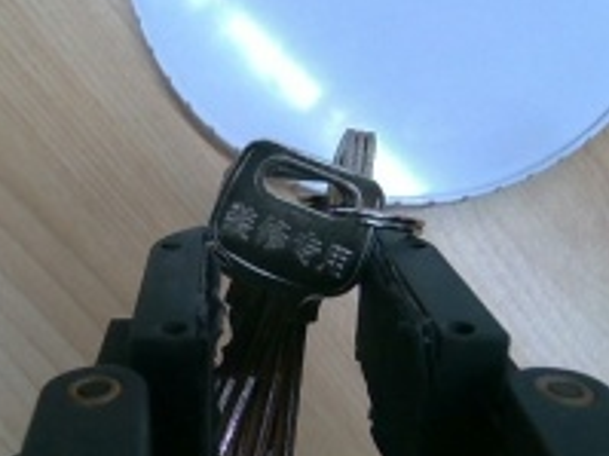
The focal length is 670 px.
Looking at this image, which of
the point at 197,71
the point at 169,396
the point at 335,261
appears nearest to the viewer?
the point at 169,396

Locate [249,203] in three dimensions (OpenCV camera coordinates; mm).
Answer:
(-8, -4, 96)

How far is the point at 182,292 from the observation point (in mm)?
84

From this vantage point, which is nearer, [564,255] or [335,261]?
[335,261]

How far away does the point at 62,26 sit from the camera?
0.209 meters

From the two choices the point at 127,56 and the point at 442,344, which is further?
the point at 127,56

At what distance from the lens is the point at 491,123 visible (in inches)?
8.16

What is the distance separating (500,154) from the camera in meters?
0.207

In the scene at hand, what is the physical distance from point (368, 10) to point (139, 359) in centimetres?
16.0

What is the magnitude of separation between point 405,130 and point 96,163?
9.7cm

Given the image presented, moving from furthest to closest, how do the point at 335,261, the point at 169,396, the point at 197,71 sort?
the point at 197,71 > the point at 335,261 > the point at 169,396

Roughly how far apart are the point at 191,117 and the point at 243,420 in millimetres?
127

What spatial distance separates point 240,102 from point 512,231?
0.094 meters

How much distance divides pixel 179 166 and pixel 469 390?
151 millimetres

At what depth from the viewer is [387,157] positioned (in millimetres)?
205

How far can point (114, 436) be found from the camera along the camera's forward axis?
61 millimetres

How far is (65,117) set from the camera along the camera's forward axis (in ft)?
0.683

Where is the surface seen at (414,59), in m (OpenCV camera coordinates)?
(0.033, -0.051, 0.207)

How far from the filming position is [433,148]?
20.6cm

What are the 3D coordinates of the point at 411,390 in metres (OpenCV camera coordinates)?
(0.013, 0.019, 0.081)

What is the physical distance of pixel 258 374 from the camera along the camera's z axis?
4.15 inches

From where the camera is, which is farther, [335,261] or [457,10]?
[457,10]
